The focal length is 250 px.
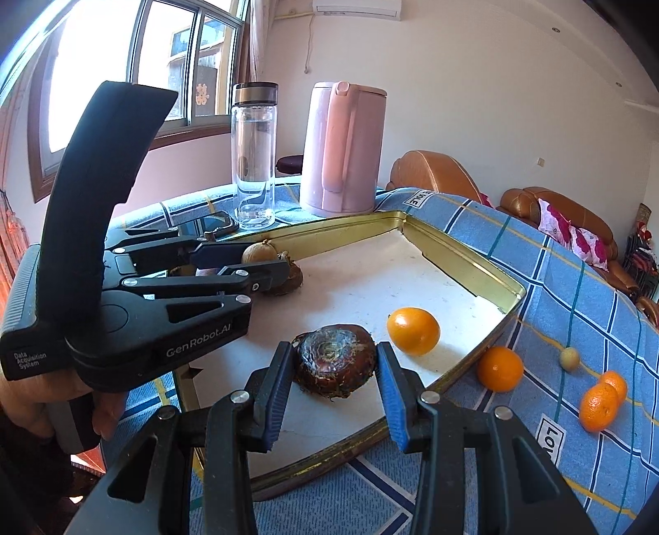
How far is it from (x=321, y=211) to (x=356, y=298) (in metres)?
0.217

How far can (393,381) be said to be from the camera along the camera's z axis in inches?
3.33

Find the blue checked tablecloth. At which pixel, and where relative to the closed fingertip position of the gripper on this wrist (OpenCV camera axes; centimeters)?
(536, 255), offset (29.9, -7.7, 15.3)

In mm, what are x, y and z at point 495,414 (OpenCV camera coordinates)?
(52, 42, 61)

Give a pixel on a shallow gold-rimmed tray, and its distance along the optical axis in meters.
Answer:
(466,264), 0.254 meters

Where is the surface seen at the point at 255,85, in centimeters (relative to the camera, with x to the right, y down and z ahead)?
(-9.8, -25.2, 23.7)

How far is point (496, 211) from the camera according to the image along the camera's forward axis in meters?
0.348

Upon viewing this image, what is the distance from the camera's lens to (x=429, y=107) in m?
1.771

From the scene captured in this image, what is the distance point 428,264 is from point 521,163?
2.649 metres

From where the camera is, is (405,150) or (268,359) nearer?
(268,359)

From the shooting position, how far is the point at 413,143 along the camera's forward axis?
6.574 ft

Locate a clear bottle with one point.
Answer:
(252, 154)

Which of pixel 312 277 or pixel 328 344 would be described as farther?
pixel 312 277

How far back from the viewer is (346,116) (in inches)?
10.40

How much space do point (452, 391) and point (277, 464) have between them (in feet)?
0.431

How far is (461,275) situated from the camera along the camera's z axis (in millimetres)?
261

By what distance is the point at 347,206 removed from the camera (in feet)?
1.290

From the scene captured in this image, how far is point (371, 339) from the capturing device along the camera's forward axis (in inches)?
4.52

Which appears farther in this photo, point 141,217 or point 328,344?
point 141,217

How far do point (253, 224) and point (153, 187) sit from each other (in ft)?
3.799

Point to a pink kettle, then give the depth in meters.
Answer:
(344, 150), 0.296 meters
